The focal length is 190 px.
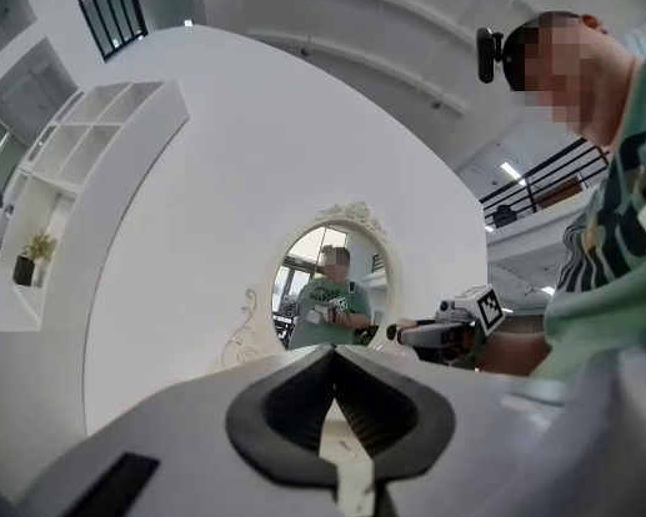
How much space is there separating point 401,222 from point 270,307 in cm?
67.7

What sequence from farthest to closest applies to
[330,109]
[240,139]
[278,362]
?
1. [330,109]
2. [240,139]
3. [278,362]

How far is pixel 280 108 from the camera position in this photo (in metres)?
0.867

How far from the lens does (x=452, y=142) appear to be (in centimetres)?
354.2

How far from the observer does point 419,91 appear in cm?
290.8

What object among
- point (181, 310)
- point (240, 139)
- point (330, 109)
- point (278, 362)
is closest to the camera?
point (278, 362)

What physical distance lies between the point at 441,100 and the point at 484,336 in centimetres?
499.7

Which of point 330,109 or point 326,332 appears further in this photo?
point 330,109

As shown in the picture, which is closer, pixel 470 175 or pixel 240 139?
pixel 240 139

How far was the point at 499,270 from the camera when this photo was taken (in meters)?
3.517

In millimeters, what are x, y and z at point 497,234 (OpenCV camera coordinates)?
(4053, -537, 3409)

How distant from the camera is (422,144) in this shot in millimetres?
1026

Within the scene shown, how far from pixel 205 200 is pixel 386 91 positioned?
4.469 m

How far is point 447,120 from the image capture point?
10.419 feet

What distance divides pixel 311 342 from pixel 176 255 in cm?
61.6

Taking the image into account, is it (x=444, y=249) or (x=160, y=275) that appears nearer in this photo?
(x=160, y=275)

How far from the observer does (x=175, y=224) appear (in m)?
0.649

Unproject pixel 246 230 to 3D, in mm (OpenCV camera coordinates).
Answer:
(-296, -108, 698)

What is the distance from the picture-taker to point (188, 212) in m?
0.667

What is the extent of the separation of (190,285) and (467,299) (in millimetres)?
811

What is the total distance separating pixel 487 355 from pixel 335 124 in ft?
3.759

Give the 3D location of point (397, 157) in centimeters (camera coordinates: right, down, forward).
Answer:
(41.9, -56.3, 93.4)

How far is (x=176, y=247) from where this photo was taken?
633mm
